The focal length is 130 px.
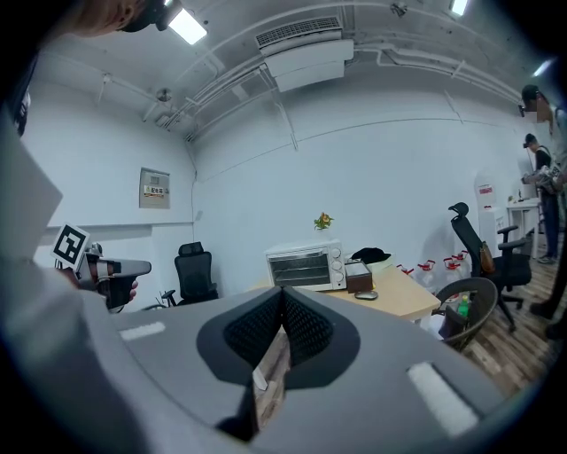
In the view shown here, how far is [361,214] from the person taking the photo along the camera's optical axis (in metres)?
1.282

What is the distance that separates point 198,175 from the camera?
203.9 cm

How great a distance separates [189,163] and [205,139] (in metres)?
0.528

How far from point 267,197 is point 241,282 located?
1251mm

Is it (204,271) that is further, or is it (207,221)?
(207,221)

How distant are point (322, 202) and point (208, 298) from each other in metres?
1.768

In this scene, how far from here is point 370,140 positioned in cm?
120.6

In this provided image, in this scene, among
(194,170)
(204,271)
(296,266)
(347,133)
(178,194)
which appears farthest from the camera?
(194,170)

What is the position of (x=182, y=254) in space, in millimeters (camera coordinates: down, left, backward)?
(419, 1375, -1531)

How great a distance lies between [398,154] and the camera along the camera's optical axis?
111.1cm

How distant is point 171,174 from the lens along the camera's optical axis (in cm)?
164.7

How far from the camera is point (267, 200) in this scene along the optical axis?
1.621 m

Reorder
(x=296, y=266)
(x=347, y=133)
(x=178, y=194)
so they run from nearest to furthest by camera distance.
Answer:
(x=296, y=266) → (x=347, y=133) → (x=178, y=194)

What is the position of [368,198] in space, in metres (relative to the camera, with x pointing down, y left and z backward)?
(-0.259, -0.876, -1.252)

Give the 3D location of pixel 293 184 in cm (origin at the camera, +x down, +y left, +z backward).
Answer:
(-44.1, -11.2, -151.3)

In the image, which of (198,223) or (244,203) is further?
(198,223)

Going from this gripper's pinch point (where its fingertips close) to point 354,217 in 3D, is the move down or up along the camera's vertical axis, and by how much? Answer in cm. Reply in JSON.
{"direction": "up", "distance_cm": 10.9}

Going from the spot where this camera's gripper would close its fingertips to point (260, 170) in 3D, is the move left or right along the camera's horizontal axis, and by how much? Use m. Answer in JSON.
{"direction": "left", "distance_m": 0.291}

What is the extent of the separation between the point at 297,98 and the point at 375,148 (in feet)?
4.087

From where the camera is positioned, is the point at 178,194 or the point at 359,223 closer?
the point at 359,223

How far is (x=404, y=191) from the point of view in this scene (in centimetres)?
111.3

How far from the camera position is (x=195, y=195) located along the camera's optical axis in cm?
198.0

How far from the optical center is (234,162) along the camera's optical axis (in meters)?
1.789

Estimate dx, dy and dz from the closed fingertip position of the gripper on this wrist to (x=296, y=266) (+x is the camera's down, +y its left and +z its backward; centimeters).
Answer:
(18.2, -7.4, -59.5)

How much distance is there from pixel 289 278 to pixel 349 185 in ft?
3.739

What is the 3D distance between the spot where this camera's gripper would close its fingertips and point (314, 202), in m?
1.404

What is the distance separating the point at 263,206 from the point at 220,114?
176.9 cm
